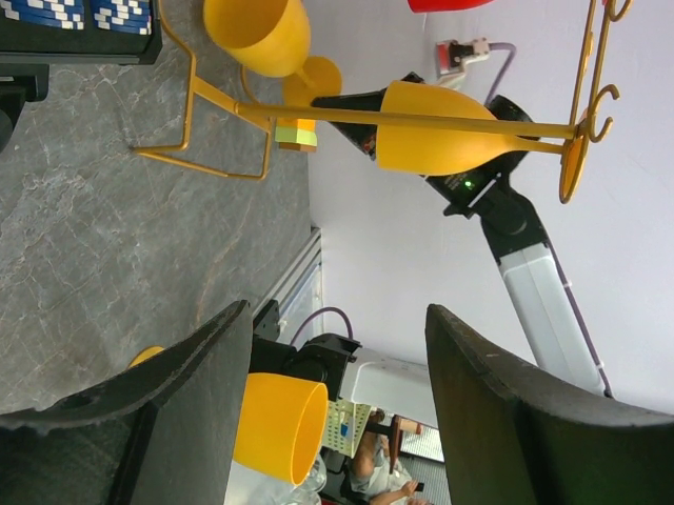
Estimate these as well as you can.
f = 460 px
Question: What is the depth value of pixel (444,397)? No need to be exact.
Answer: 5 inches

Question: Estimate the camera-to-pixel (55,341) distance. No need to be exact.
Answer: 13 inches

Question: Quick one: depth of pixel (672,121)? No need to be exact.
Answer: 23 inches

